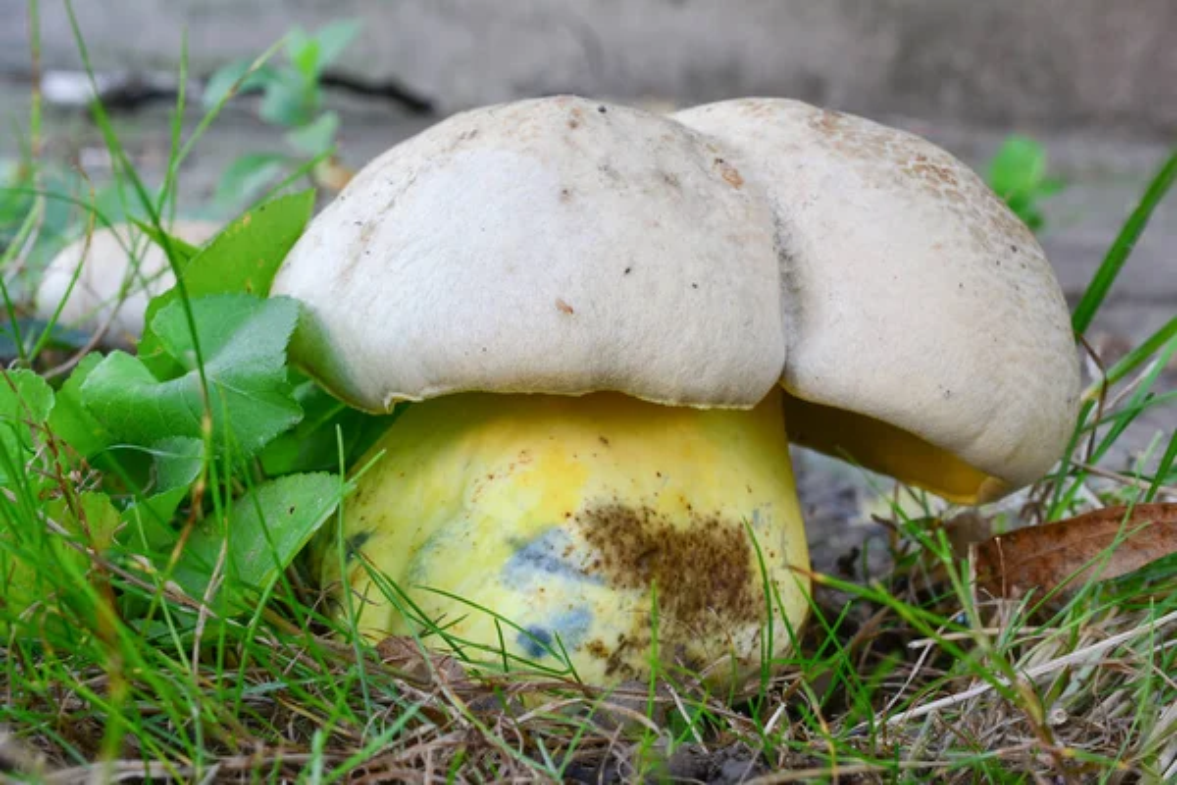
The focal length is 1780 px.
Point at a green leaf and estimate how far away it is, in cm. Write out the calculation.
Position in the image: (226, 371)
Endpoints: (93, 413), (285, 350)
Apparent span = √((285 − 93)² + (413 − 350)²) = 202 px
Physical span ≈ 3.3 cm
Depth = focal length × physical span / apparent span = 1780 × 3.3 / 202 = 29.1 cm
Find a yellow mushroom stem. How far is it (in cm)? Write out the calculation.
Position in the image: (581, 532)
Endpoints: (322, 544), (805, 544)
Apparent span = 805 − 322 = 483 px
Physical span ≈ 8.2 cm
Depth = focal length × physical span / apparent span = 1780 × 8.2 / 483 = 30.2 cm
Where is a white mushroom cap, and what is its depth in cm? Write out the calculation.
Position in the image: (542, 265)
Endpoints: (279, 273), (773, 258)
Apparent span = √((773 − 279)² + (273 − 258)²) = 494 px
Physical span ≈ 8.0 cm
Depth = focal length × physical span / apparent span = 1780 × 8.0 / 494 = 28.8 cm
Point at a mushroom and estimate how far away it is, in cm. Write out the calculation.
Position in the image: (656, 367)
Endpoints: (332, 391), (1056, 297)
Apparent span = √((1056 − 332)² + (391 − 297)²) = 730 px
Physical span ≈ 12.2 cm
Depth = focal length × physical span / apparent span = 1780 × 12.2 / 730 = 29.7 cm
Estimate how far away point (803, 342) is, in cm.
29.4
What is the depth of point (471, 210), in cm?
28.8
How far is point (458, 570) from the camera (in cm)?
30.0
